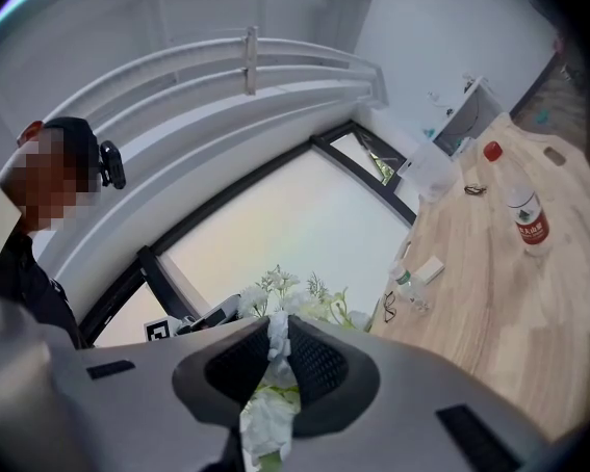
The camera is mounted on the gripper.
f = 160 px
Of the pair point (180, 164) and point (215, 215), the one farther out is point (215, 215).
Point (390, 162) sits 172.8 cm from the camera.
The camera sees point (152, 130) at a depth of 57.0 cm.
